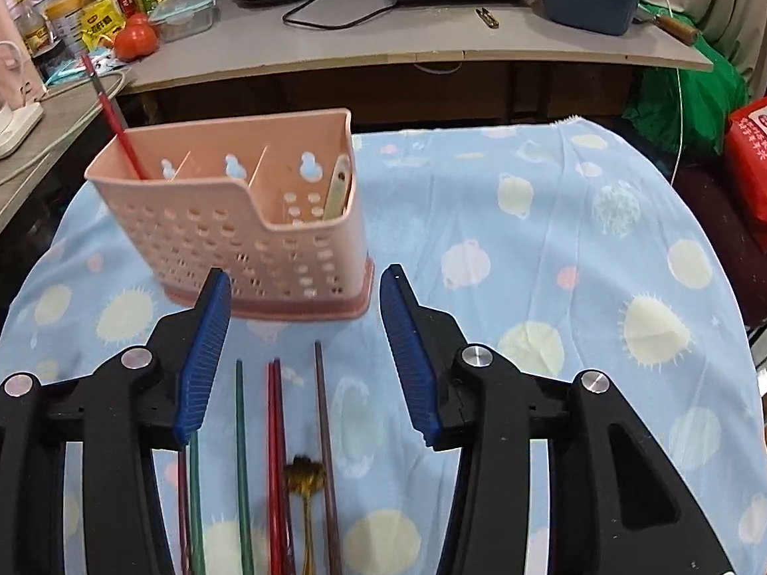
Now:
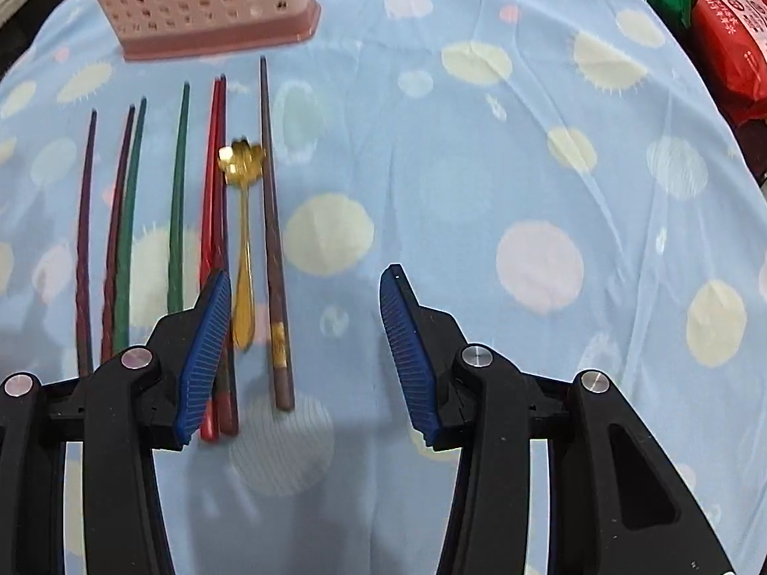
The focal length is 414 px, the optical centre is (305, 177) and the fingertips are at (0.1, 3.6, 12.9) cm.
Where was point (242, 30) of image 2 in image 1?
[295, 305]
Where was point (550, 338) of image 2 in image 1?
out of view
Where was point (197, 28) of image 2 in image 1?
[246, 298]
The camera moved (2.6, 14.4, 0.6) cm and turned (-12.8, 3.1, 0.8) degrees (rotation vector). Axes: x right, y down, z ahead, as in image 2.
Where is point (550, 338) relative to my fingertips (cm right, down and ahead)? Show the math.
Match in image 1: out of view, so can't triangulate
Estimated depth: about 15.0 cm
Right of the camera: about 10.9 cm
Down from the camera: about 7.1 cm
Offset = (right, down, depth) - fingertips = (10.9, 7.1, 15.0) - (0.1, 3.6, 12.9) = (10.8, 3.5, 2.1) cm
Between the fingers? no
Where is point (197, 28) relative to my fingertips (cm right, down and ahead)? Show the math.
Match in image 1: (246, 298)
Lens distortion: too large to triangulate
Estimated depth: about 31.3 cm
Right of the camera: about -8.8 cm
Down from the camera: about -12.1 cm
Offset = (right, down, depth) - fingertips = (-8.8, -12.1, 31.3) - (0.1, 3.6, 12.9) = (-8.9, -15.7, 18.4) cm
Between the fingers? no
